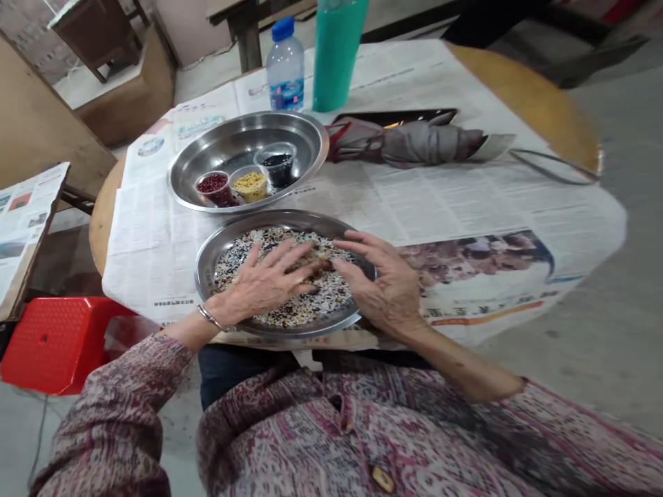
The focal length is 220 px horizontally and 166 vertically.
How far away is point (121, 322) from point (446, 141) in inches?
49.42

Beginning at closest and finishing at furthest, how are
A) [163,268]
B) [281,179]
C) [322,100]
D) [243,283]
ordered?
1. [243,283]
2. [163,268]
3. [281,179]
4. [322,100]

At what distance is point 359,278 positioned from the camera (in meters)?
0.305

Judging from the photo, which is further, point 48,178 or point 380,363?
point 48,178

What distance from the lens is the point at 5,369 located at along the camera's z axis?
0.229 m

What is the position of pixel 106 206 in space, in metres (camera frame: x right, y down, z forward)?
(-0.538, -0.162, 0.406)

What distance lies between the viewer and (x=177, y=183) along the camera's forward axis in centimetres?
36.0

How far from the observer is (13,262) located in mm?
343

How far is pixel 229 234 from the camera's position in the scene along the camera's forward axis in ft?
1.171

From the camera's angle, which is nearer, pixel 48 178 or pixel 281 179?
pixel 281 179

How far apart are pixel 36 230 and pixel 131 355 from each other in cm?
84.7

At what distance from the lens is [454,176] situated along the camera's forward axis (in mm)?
455

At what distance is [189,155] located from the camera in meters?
0.371

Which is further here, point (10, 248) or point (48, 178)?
point (48, 178)

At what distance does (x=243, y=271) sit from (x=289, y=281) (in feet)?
0.216

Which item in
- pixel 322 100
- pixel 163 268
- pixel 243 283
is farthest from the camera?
pixel 322 100

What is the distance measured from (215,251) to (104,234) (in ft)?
1.112

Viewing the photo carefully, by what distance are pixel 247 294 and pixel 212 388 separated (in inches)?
8.96

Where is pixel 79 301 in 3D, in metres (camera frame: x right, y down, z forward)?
(-0.595, 0.190, 0.352)

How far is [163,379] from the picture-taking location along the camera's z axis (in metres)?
0.189

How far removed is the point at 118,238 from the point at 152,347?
0.364 m

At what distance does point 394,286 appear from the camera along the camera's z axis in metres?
0.306

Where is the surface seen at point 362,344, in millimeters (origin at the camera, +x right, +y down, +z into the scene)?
(37, 164, 352)
